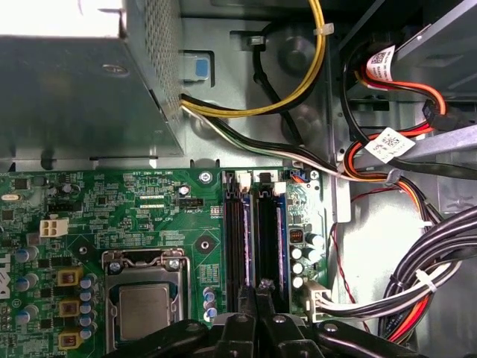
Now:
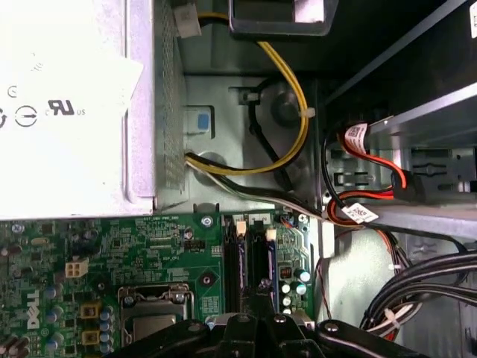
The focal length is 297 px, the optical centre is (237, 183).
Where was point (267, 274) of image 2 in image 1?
[275, 236]
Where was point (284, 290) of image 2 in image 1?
[295, 255]
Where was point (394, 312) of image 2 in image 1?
[428, 273]
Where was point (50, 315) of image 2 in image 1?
[21, 282]
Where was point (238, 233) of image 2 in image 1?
[242, 188]
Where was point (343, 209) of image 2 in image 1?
[368, 146]
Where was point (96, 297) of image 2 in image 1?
[77, 263]
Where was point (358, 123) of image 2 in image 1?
[383, 48]
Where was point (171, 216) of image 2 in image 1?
[164, 171]
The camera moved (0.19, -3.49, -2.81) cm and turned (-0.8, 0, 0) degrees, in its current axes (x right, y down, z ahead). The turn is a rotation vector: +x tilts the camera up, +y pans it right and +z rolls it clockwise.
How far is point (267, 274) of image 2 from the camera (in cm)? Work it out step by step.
Match in image 1: (275, 236)
Lens distortion: small
With the camera's turn undone = (275, 236) rotated by (0.8, 0, 0) degrees = (275, 232)
Parallax in y = 232 - 274 = -42 px
Pixels from centre = 232 - 183 = 49 px
Depth = (focal length · move down - pixels from centre · move ahead) / parallax = (297 · (-3.49) - 49 · (-2.81)) / (-42) = (-1036.53 - (-137.69)) / (-42) = -898.84 / (-42) = 21.4 cm
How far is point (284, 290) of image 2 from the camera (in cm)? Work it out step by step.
Match in image 1: (295, 255)
Lens distortion: small
With the camera's turn undone = (295, 255) rotated by (0.8, 0, 0) degrees = (295, 251)
Parallax in y = 251 - 290 = -39 px
Pixels from centre = 251 - 183 = 68 px
Depth = (focal length · move down - pixels from centre · move ahead) / parallax = (297 · (-3.49) - 68 · (-2.81)) / (-39) = (-1036.53 - (-191.08)) / (-39) = -845.45 / (-39) = 21.7 cm
